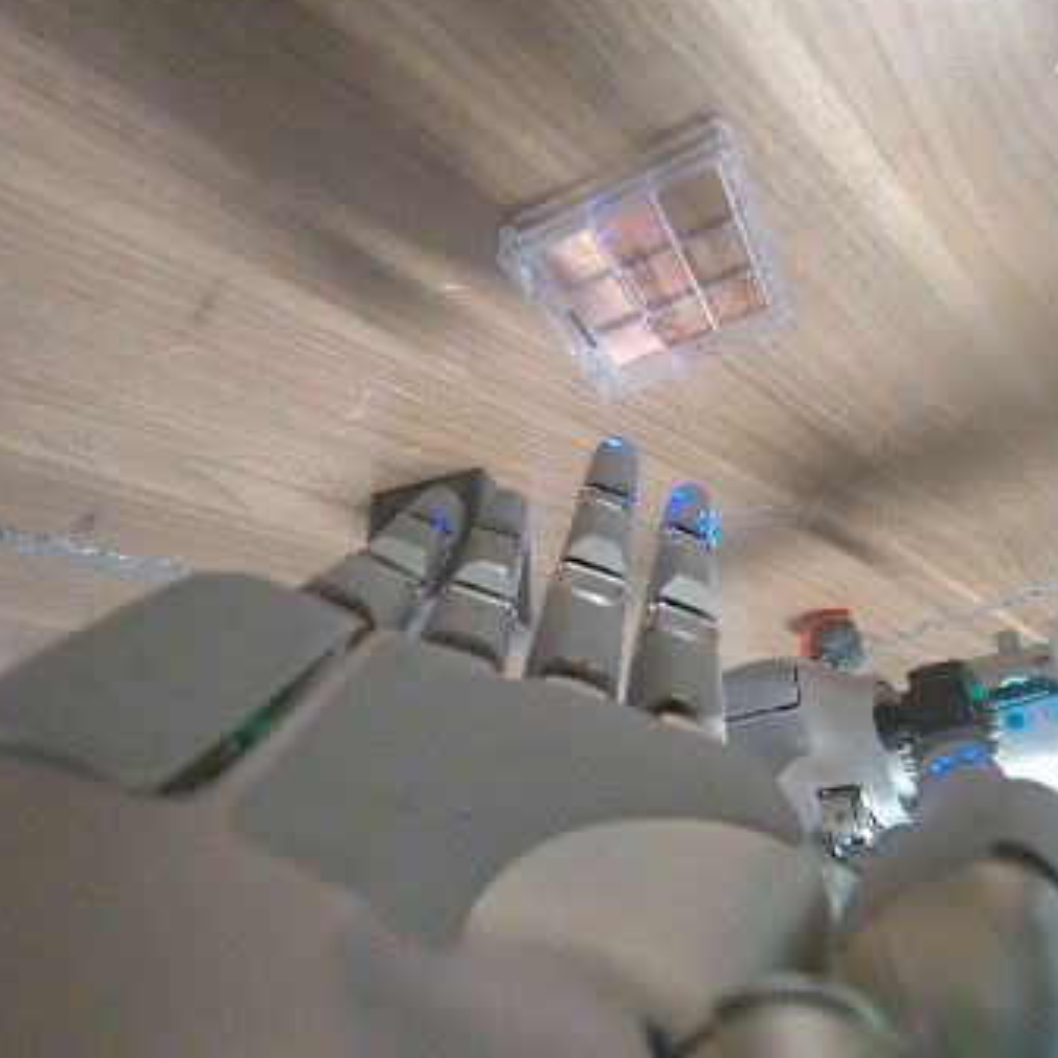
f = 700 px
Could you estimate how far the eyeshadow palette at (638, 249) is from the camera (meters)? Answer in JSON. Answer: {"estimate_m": 0.208}
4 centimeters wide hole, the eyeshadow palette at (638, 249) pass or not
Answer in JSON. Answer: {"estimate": false}
